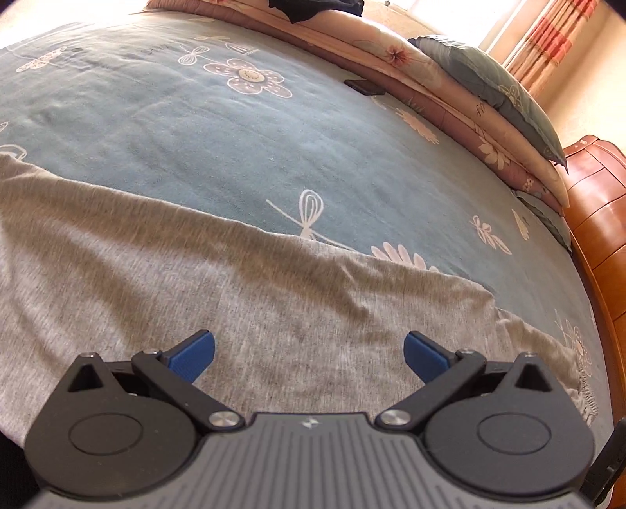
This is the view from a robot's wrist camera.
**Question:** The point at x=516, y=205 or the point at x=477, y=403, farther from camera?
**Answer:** the point at x=516, y=205

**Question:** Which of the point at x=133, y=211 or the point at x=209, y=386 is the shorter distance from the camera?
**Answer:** the point at x=209, y=386

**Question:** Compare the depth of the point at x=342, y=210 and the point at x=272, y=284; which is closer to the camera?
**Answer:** the point at x=272, y=284

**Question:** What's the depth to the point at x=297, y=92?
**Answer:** 0.480 meters

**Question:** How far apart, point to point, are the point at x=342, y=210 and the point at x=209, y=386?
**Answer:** 0.230 meters

